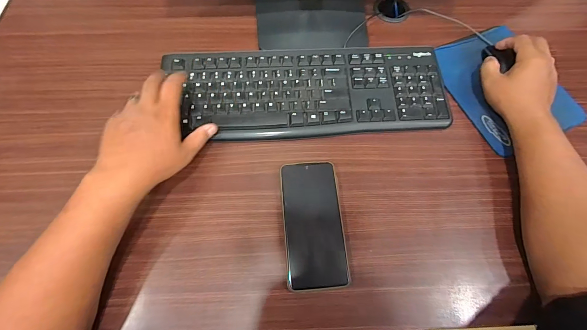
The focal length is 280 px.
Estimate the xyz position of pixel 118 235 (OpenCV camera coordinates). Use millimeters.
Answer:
(-194, 78, 314)

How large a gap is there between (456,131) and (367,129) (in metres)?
0.137

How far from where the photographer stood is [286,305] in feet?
1.133

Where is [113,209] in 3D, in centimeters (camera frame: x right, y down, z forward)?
(-19.0, 4.7, 29.8)

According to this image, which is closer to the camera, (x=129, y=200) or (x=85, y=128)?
(x=129, y=200)

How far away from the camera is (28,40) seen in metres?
0.473

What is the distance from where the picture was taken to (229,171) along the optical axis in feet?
1.313

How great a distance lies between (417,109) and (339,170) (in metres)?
0.154

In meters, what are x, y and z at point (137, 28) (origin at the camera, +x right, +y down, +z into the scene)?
(-0.268, -0.236, 0.488)

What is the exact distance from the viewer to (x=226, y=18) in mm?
509

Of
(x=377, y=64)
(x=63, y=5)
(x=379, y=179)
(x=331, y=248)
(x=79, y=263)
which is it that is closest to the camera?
(x=79, y=263)

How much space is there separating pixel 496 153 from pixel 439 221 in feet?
0.488

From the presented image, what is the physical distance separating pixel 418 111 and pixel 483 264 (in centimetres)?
22.6

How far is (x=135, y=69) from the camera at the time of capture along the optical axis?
0.467 meters

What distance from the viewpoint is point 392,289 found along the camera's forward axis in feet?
1.158

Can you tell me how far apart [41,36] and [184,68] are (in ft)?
0.882

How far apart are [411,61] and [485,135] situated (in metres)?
0.162

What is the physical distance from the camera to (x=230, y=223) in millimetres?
379

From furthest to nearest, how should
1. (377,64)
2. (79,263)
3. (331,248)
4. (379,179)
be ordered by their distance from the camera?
(377,64) → (379,179) → (331,248) → (79,263)

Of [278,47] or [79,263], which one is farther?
[278,47]

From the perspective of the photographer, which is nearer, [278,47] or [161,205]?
[161,205]

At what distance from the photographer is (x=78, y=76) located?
45.6 cm

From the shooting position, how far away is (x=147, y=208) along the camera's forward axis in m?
0.380
